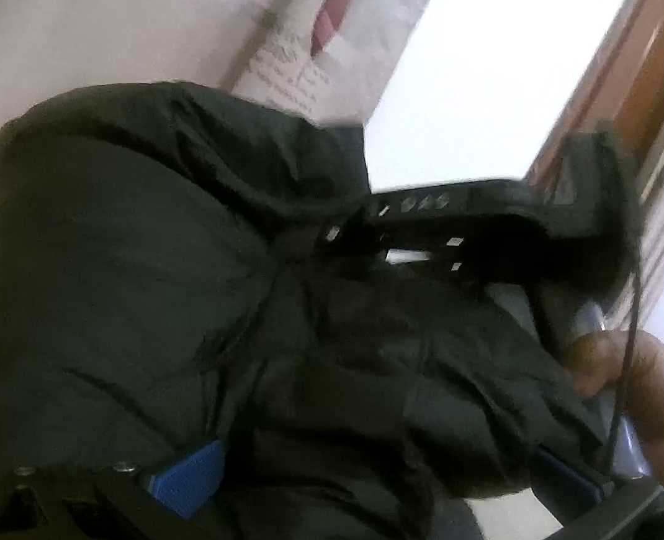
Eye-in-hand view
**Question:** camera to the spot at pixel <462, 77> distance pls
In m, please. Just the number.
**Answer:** 0.763

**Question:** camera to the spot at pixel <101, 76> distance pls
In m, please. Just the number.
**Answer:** 0.468

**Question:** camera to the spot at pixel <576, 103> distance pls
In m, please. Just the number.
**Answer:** 0.957

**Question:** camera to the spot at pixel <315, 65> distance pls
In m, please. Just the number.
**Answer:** 0.570

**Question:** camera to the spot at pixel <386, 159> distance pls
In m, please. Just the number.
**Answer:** 0.756

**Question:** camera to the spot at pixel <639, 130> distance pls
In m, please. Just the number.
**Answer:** 1.163

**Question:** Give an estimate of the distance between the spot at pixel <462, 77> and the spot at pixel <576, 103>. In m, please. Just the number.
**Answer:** 0.404

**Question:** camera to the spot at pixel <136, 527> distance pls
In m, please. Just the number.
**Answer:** 0.070

